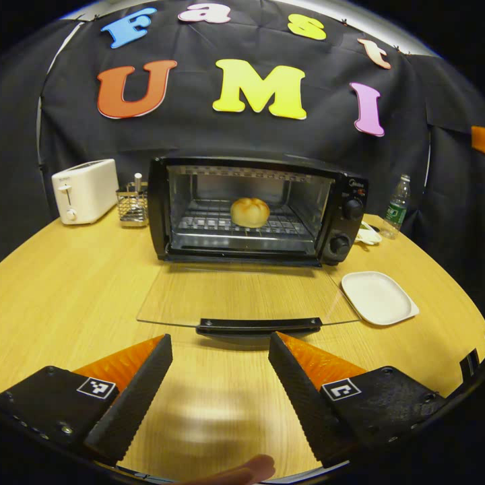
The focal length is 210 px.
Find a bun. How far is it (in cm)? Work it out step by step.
Position in the image: (250, 211)
Endpoints: (231, 212), (269, 212)
Size in the image = 269 - 231 = 38 px
Actual size ≈ 6.7 cm
Depth = focal length × actual size / size in the image = 210 × 6.7 / 38 = 37.0 cm
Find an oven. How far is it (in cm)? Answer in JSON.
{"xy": [301, 196], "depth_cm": 40.3}
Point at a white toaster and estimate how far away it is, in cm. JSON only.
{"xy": [85, 182], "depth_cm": 40.0}
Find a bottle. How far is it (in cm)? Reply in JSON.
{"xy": [394, 216], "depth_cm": 44.9}
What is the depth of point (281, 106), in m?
0.563
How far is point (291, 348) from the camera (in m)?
0.117
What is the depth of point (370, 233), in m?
0.467
